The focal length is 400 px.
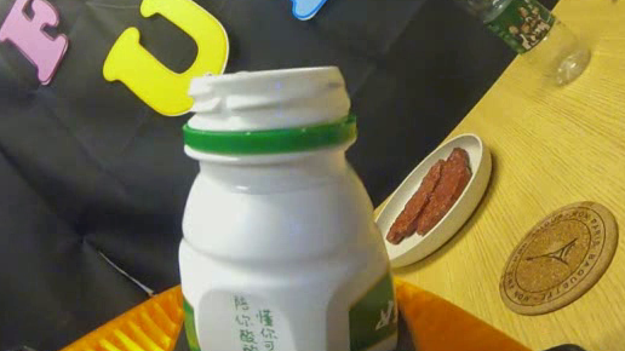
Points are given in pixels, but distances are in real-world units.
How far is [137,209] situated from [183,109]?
1.038ft

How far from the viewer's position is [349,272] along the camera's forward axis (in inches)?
3.30

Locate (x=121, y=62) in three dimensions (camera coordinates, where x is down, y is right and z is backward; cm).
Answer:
(-27.6, -42.5, -77.5)

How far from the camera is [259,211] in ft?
0.27

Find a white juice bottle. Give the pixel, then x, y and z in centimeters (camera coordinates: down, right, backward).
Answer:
[285,278], at (2.5, -0.5, -8.0)

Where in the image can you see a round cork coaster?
(560,258)

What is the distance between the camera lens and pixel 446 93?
68.0cm

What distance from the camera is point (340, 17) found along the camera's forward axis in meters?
0.66

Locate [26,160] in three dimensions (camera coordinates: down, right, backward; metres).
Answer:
(-0.017, -0.803, -0.911)

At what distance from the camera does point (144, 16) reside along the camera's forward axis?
0.72m

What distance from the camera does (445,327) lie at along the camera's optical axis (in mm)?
101

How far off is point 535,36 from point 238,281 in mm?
401

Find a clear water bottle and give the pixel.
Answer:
[506, 12]

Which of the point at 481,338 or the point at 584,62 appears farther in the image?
the point at 584,62

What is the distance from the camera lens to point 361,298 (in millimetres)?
86

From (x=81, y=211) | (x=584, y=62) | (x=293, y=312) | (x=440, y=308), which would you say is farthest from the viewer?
(x=81, y=211)

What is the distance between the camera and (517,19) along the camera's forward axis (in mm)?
334

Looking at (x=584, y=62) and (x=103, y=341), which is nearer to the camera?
(x=103, y=341)

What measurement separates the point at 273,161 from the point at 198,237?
1.08 inches
